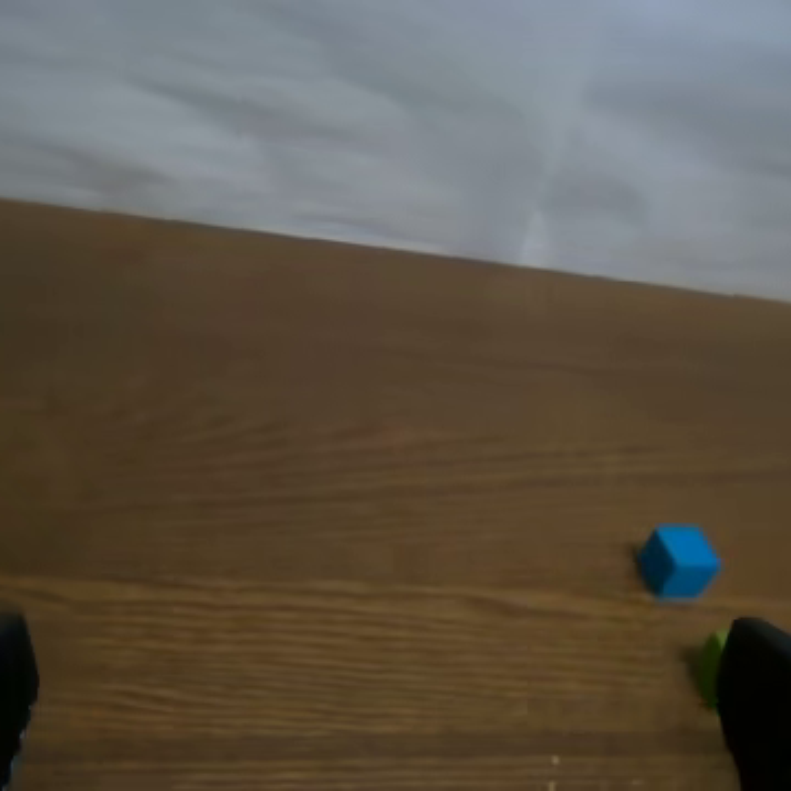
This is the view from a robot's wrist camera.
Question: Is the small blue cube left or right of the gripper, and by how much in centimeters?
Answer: Right by 15.1 cm.

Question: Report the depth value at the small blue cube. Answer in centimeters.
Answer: About 36.1 cm.

